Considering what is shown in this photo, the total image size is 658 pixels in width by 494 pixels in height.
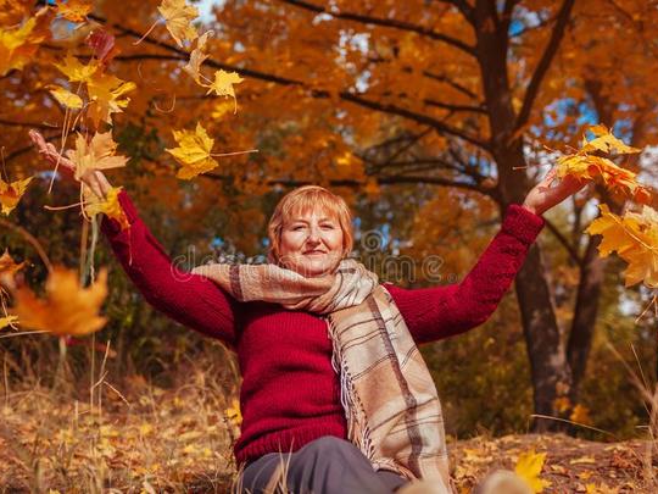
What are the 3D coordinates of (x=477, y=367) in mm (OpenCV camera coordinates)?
(1183, 964, 6181)

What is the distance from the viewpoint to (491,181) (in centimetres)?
539

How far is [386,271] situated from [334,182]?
85 centimetres

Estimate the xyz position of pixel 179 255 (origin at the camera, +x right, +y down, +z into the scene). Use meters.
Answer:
(-1.50, 0.09, 7.73)

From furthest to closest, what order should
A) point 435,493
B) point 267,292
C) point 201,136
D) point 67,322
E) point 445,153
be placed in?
point 445,153, point 267,292, point 201,136, point 435,493, point 67,322

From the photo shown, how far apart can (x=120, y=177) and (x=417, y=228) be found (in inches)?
110

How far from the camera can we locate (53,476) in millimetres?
2659

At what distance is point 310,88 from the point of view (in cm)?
464

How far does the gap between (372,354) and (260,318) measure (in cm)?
35

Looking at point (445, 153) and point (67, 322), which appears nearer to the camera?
point (67, 322)

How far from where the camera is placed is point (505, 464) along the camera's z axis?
299 centimetres

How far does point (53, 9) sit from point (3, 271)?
2.26ft

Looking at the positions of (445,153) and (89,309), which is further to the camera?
(445,153)

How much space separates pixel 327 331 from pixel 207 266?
16.8 inches

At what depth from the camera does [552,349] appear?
16.1 ft

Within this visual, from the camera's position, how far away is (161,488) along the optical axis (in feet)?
8.09

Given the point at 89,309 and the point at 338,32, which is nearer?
the point at 89,309

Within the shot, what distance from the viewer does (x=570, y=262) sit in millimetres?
11756

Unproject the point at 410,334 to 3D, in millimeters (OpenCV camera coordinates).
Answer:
(244, 264, 2328)

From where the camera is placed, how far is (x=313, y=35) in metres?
4.99

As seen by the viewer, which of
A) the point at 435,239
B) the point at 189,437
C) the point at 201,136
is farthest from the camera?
the point at 435,239

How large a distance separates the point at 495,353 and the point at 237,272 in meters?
5.02

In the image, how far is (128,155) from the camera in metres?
4.80
